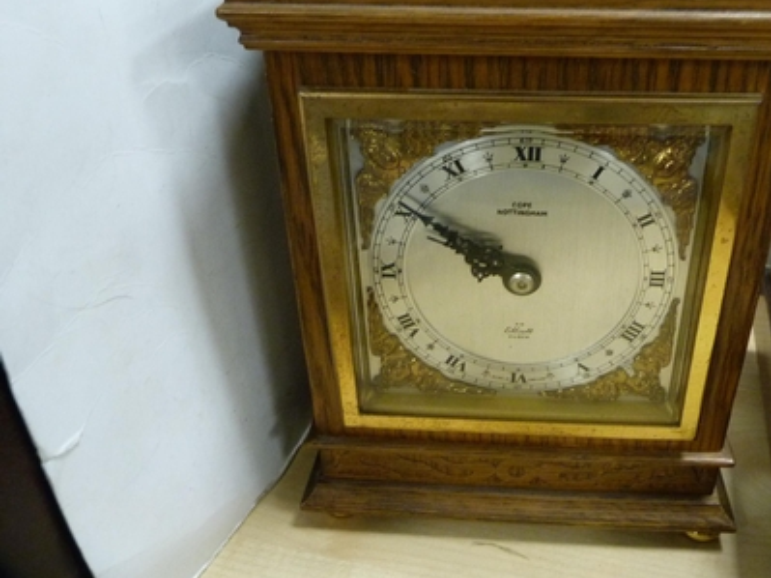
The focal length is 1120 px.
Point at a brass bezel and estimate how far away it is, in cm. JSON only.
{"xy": [524, 113], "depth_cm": 32.1}
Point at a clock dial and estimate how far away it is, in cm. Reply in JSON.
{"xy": [522, 260], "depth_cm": 35.4}
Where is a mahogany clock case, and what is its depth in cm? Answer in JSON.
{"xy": [526, 78], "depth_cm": 31.7}
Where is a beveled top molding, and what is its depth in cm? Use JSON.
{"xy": [538, 2], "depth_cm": 30.5}
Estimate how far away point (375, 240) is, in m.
0.35
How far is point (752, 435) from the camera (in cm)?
44.2
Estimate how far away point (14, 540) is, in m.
0.31
